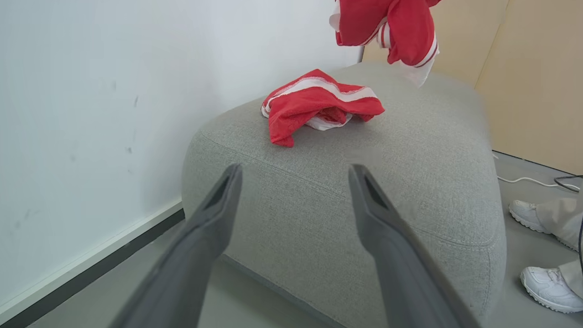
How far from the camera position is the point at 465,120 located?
2.044 ft

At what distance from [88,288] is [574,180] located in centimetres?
194.7

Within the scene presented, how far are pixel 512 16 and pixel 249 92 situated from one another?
1315 millimetres

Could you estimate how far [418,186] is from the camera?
1.245 ft

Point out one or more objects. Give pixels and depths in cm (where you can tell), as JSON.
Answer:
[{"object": "cable", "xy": [540, 183]}, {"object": "striped red garment", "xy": [321, 106], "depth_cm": 41.6}]

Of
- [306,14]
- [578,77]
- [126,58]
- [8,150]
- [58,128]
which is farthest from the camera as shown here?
[578,77]

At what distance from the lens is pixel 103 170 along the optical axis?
1.594ft

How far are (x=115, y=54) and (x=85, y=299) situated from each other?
0.462m

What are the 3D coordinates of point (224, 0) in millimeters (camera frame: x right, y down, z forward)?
(-151, -369, 592)

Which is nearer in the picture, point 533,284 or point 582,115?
point 533,284

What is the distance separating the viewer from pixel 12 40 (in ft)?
1.056

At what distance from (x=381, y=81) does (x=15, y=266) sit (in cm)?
94.0

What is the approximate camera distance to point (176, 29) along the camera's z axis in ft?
1.697

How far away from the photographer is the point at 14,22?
31.8 centimetres

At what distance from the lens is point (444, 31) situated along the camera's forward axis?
1320mm

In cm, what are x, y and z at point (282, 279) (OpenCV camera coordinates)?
(-1.5, 20.1, 46.0)

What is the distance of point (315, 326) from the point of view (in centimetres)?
52.2

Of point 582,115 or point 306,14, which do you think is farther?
point 582,115
